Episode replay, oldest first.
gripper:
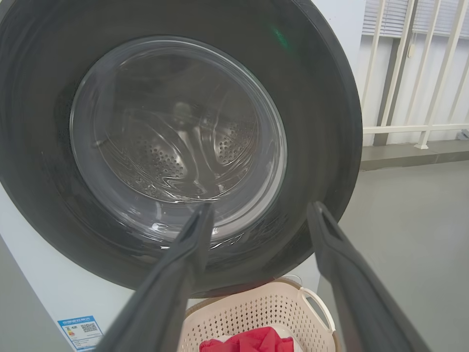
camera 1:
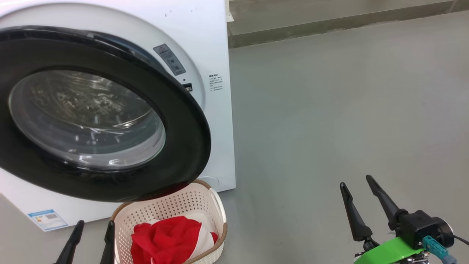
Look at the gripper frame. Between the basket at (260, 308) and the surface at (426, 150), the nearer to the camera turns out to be the basket at (260, 308).
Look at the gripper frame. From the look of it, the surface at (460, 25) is 4 feet from the camera.
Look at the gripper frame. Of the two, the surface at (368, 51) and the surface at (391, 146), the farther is the surface at (391, 146).
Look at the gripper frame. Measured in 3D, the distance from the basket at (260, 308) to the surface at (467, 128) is 7 feet.
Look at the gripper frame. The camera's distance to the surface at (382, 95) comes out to 5 feet.
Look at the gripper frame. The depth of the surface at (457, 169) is 5 feet.
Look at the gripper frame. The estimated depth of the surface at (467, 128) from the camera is 5 feet.
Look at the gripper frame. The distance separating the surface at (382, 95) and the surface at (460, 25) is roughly 2 feet.
